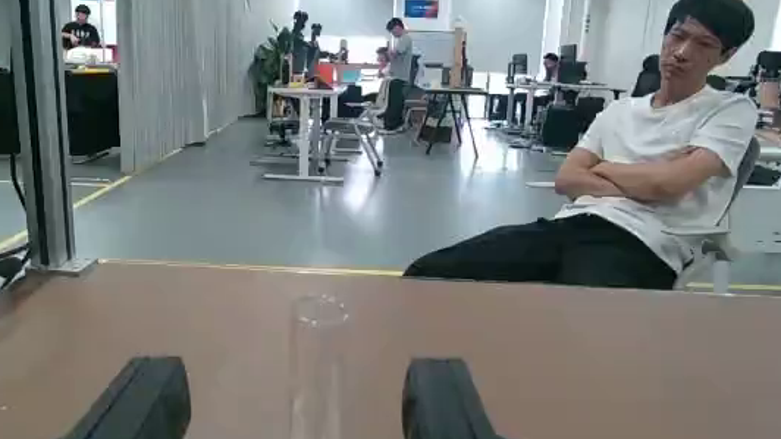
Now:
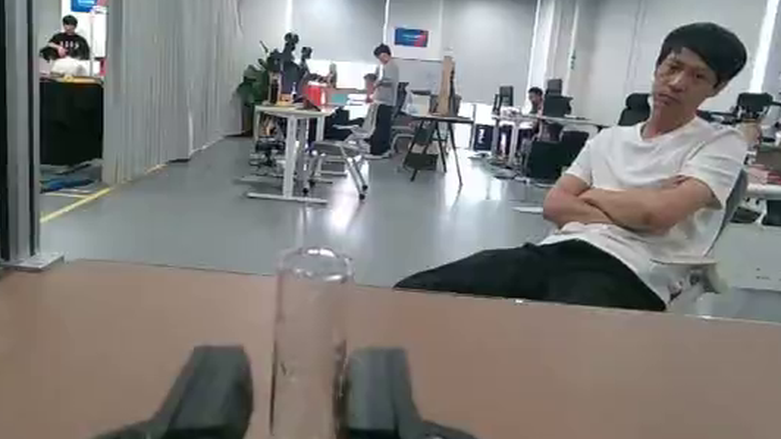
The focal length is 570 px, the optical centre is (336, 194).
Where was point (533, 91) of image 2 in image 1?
[548, 57]
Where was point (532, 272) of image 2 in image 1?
[545, 247]
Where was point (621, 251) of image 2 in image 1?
[632, 224]
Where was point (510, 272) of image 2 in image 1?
[523, 248]
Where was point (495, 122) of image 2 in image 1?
[509, 91]
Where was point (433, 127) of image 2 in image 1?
[447, 99]
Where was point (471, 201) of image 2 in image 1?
[488, 173]
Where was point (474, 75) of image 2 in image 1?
[487, 44]
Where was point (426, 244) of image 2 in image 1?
[443, 219]
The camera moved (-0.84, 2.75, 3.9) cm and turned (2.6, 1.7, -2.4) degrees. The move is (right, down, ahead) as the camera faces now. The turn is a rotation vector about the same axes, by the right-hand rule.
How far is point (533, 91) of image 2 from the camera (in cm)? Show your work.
In image 1: (548, 57)
Lens distortion: small
Corrected for the turn = (548, 57) rotated by (-2.6, -1.7, 2.4) degrees = (532, 94)
Shift in y = 94 - 91 = 3 px, too small to triangulate
Depth by eye ~ 683.7 cm
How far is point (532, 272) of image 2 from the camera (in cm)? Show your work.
In image 1: (545, 247)
Lens distortion: small
Corrected for the turn = (545, 247) rotated by (-2.6, -1.7, 2.4) degrees = (524, 281)
Shift in y = 281 - 272 = 9 px, too small to triangulate
Depth by eye ~ 149.4 cm
